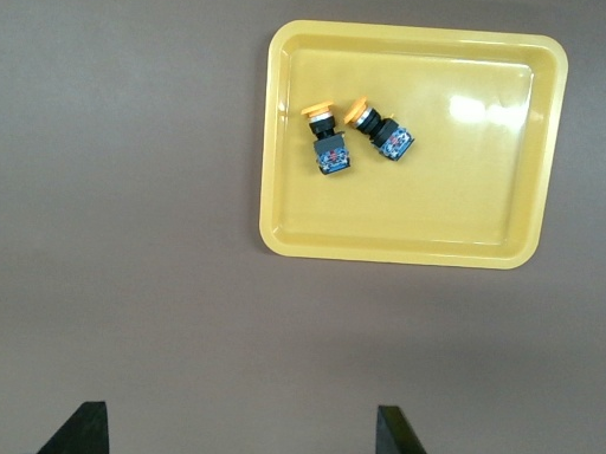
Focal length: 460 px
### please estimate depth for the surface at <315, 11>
53.4cm.

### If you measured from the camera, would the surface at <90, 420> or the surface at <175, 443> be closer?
The surface at <90, 420>.

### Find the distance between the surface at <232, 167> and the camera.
55.7cm.

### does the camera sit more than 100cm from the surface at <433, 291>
No.

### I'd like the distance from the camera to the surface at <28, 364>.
58.2cm.

